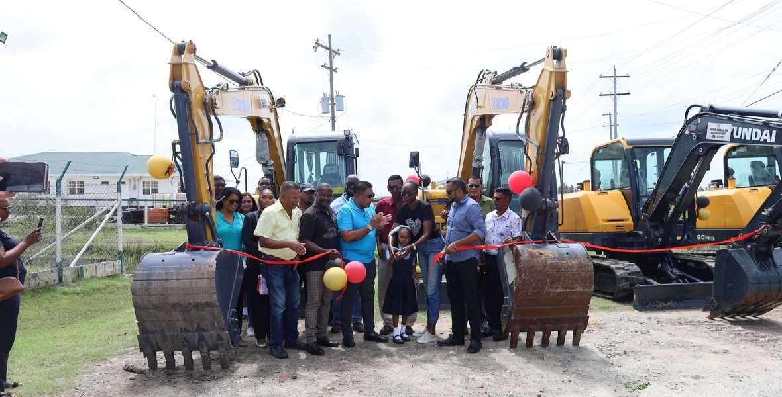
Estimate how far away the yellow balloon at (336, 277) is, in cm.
606.2
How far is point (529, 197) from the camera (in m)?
6.477
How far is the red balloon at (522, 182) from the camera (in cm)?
687.5
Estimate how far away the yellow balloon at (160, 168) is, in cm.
650.8
